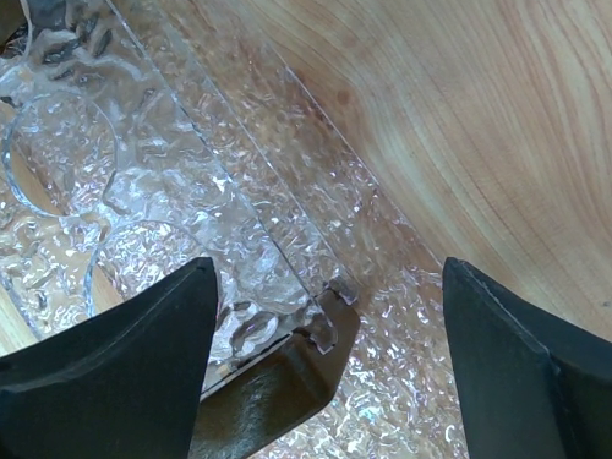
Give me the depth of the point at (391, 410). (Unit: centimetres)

21.1 centimetres

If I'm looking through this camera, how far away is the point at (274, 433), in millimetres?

135 millimetres

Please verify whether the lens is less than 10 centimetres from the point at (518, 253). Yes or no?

No

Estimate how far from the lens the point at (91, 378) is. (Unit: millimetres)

75 millimetres

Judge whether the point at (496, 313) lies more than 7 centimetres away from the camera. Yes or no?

Yes

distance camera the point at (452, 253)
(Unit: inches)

7.8 inches

